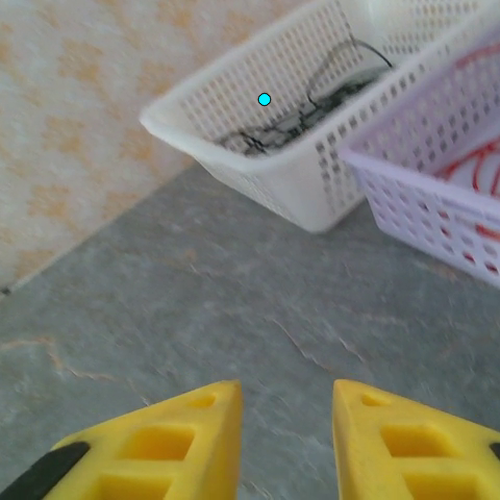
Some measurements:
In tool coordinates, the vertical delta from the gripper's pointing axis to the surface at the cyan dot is 1.8 cm up.
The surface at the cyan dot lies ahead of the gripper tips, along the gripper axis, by 44.6 cm.
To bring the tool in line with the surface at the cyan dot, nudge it left.
